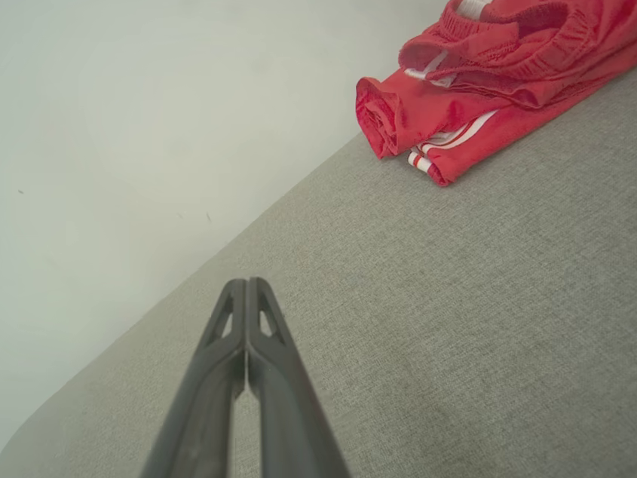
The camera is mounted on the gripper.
**Question:** Which is closer: pixel (632, 436), pixel (157, 69)?
**Answer:** pixel (632, 436)

